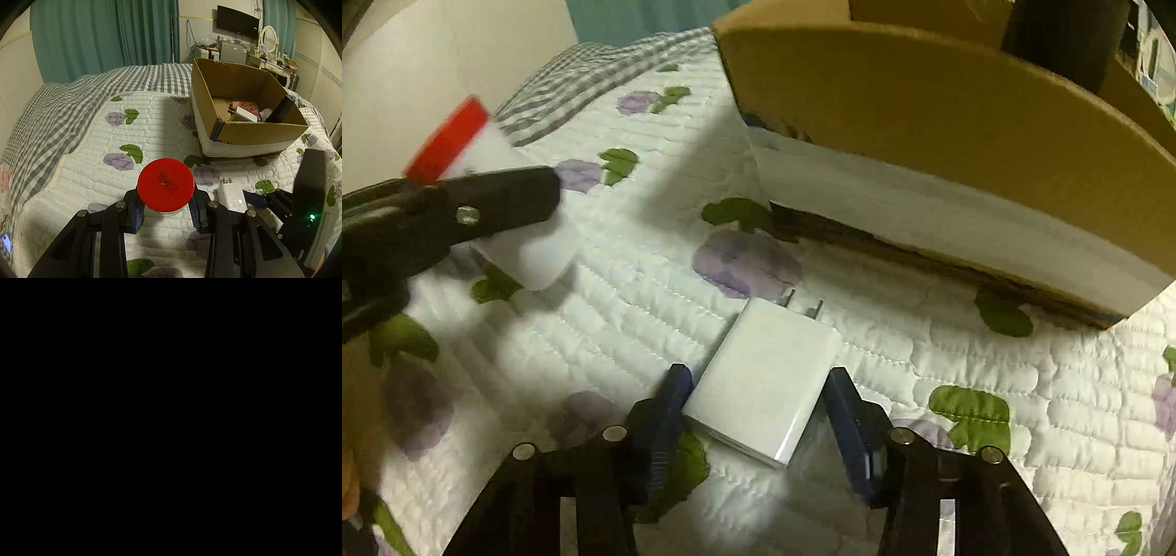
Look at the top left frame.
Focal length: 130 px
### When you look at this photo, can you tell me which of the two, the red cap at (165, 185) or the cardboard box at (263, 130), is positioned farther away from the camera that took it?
The cardboard box.

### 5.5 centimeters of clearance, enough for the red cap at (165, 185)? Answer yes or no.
Yes.

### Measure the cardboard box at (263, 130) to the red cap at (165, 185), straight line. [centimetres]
Around 15.1 centimeters.

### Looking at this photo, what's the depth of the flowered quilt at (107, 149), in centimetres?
Around 20.4 centimeters.

